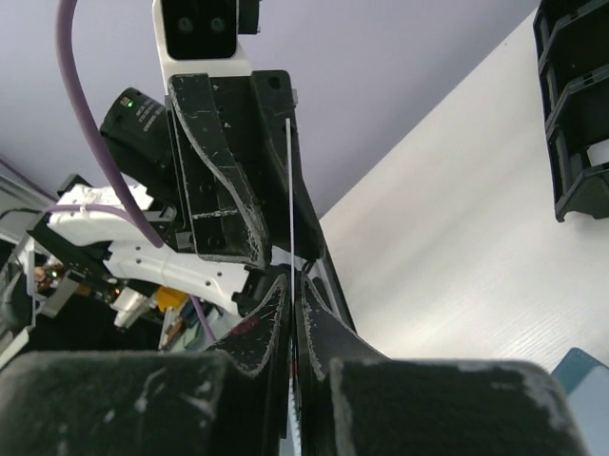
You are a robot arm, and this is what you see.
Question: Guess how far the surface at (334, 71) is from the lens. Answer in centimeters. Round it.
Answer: 69 centimeters.

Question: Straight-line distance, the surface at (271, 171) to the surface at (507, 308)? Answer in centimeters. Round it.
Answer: 32 centimeters.

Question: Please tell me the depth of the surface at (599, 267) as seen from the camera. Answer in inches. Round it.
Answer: 13 inches.

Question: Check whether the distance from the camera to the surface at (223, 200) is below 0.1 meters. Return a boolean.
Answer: False

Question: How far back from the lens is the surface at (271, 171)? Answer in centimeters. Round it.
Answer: 19 centimeters.

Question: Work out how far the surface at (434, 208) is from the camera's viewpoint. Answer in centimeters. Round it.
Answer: 54 centimeters.

